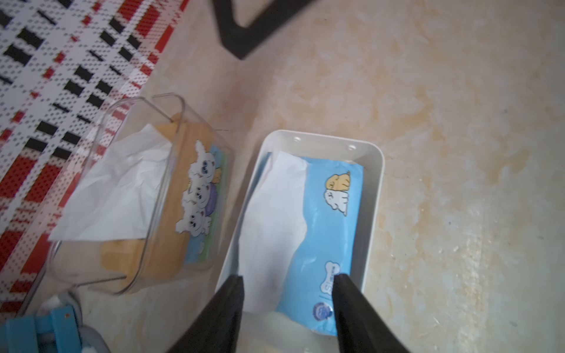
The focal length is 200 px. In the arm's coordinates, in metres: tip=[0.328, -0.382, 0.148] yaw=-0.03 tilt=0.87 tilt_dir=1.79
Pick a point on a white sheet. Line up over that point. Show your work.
White sheet: pixel (275, 214)
Spot straight below the gripper: (311, 273)
Error right in the picture ~ -0.028 m
Error up in the picture ~ 0.046 m
Picture right, in the arm's axes = (cos(yaw), sin(yaw)) = (cos(-0.03), sin(-0.03)) = (1.000, -0.030)
Picture up, in the arm's axes = (-sin(yaw), cos(yaw)) = (0.030, 1.000)
Move = error right * picture right + error up * picture up = -0.028 * (1.000, -0.030) + 0.046 * (0.030, 1.000) = (-0.027, 0.047) m
New position = tip + move = (0.328, -0.382) + (-0.027, 0.047) = (0.301, -0.335) m
Distance to move = sqrt((-0.027)**2 + 0.047**2) = 0.054 m
Lined up before the move (within 0.02 m)? 0.054 >= 0.02, so no
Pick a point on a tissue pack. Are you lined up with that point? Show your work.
Tissue pack: pixel (330, 220)
Spot straight below the gripper: (311, 273)
Error right in the picture ~ 0.018 m
Error up in the picture ~ 0.041 m
Picture right, in the arm's axes = (cos(yaw), sin(yaw)) = (cos(-0.03), sin(-0.03)) = (1.000, -0.030)
Picture up, in the arm's axes = (-sin(yaw), cos(yaw)) = (0.030, 1.000)
Move = error right * picture right + error up * picture up = 0.018 * (1.000, -0.030) + 0.041 * (0.030, 1.000) = (0.019, 0.040) m
New position = tip + move = (0.328, -0.382) + (0.019, 0.040) = (0.347, -0.342) m
Distance to move = sqrt(0.019**2 + 0.040**2) = 0.044 m
Lined up (within 0.02 m)? 0.044 >= 0.02, so no
